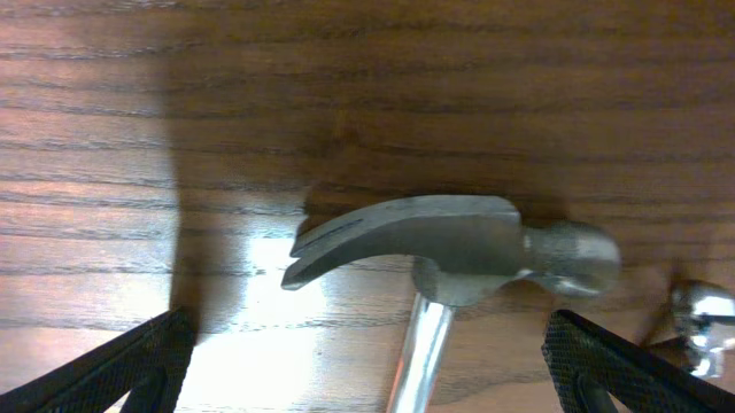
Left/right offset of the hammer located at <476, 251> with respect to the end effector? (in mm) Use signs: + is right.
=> 23
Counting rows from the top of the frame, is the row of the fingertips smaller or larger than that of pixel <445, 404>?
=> smaller
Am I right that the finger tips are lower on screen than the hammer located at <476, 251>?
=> yes
